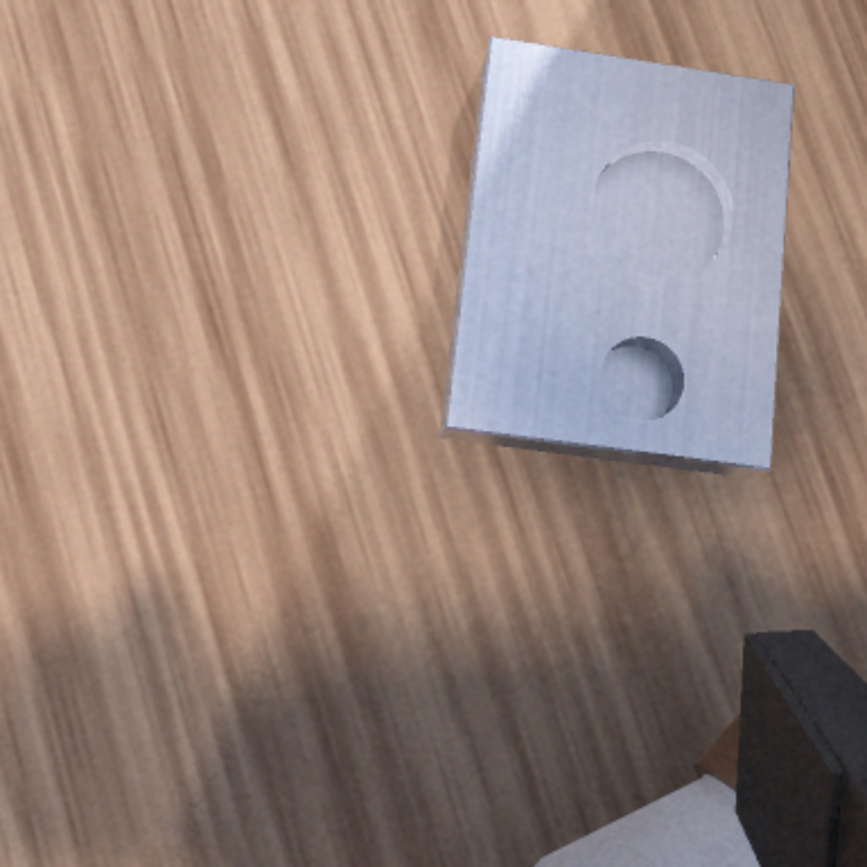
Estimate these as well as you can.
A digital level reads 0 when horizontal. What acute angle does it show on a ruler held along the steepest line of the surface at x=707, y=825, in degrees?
56 degrees

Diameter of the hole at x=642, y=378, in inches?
0.6 inches

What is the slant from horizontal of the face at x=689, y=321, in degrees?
0 degrees

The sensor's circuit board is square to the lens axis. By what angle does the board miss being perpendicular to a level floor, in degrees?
80 degrees

